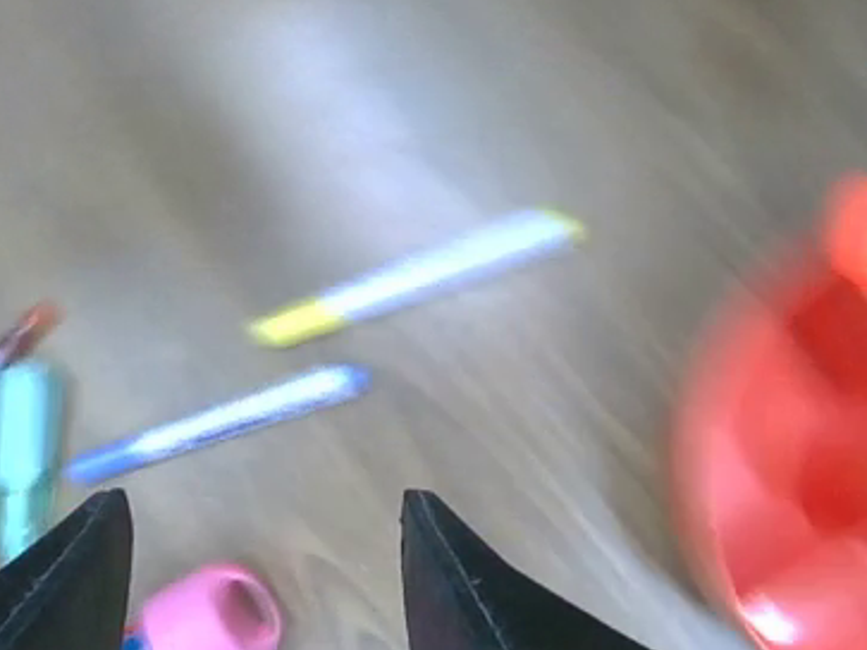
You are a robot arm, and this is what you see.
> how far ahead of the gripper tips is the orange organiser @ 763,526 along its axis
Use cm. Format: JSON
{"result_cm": 6.0}
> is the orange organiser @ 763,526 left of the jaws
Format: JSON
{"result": false}
